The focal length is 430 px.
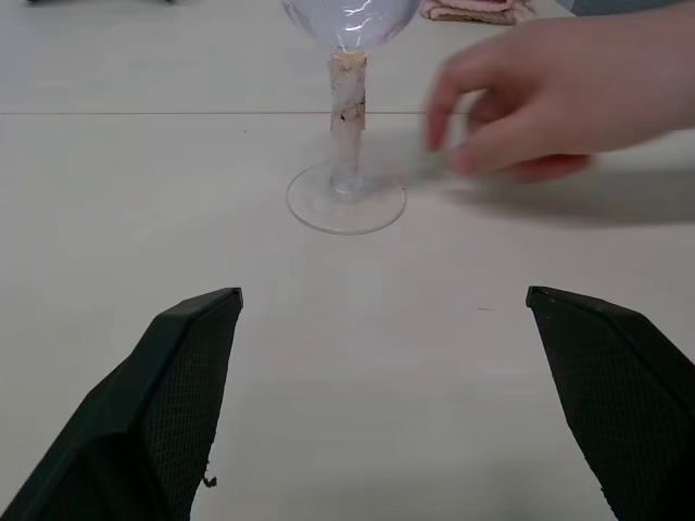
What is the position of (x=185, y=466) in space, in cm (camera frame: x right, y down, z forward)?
(-2.5, 3.3, 6.8)

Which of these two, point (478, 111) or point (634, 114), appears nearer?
point (634, 114)

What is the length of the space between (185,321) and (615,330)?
0.240 feet

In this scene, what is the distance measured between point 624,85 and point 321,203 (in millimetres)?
156

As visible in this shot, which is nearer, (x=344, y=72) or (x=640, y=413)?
(x=640, y=413)

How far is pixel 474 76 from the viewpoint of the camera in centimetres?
22.2

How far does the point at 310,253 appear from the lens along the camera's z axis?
223 mm

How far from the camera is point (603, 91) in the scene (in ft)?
0.609

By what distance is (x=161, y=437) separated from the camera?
2.43 inches

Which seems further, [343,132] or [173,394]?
[343,132]

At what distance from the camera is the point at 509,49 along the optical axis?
20.6 cm

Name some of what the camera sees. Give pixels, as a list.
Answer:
- wine glass [345, 164]

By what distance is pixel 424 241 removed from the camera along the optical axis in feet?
0.758

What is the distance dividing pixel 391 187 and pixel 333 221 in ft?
0.159

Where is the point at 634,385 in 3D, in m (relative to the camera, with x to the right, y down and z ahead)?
(0.046, 0.020, 0.067)

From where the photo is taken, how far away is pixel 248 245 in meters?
0.226

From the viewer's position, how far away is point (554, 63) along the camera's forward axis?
0.192m
